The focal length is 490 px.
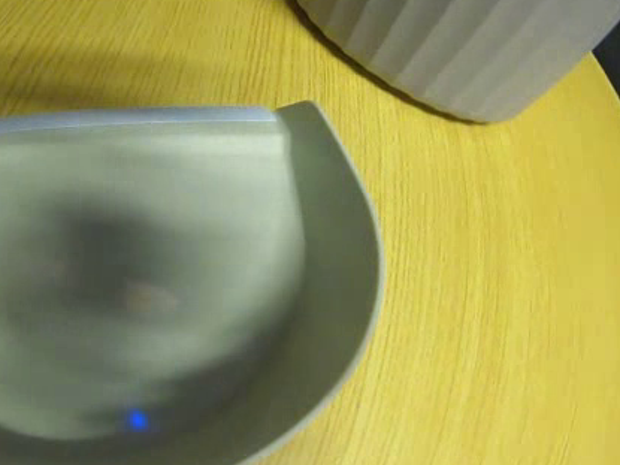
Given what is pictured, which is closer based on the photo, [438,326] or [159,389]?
[159,389]

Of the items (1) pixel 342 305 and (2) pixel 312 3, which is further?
(2) pixel 312 3

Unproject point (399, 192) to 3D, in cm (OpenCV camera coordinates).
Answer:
(4.4, -2.1, 22.6)

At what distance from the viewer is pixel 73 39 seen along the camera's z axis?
7.98 inches

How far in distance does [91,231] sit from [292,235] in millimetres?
68

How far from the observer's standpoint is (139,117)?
0.16 metres

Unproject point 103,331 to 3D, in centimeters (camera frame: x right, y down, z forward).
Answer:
(-6.1, 3.4, 13.2)

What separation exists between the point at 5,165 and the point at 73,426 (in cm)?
10.2

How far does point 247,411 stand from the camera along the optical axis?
12.5cm

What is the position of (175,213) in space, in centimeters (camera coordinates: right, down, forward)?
(-4.5, -0.7, 15.5)

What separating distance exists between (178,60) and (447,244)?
0.525 ft

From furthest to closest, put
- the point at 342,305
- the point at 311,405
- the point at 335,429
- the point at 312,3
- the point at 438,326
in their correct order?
1. the point at 312,3
2. the point at 438,326
3. the point at 335,429
4. the point at 342,305
5. the point at 311,405

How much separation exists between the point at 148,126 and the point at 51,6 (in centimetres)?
13.5

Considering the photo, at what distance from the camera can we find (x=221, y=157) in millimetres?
168

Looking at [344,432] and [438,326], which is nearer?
[344,432]

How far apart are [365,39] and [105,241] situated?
0.18 meters

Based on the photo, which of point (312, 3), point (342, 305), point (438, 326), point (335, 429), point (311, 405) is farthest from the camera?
point (312, 3)

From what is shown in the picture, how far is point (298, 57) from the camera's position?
9.72 inches

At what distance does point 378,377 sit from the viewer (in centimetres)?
18.2

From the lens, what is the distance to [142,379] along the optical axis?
0.13 metres

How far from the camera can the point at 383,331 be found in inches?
7.54

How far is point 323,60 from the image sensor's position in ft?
0.83
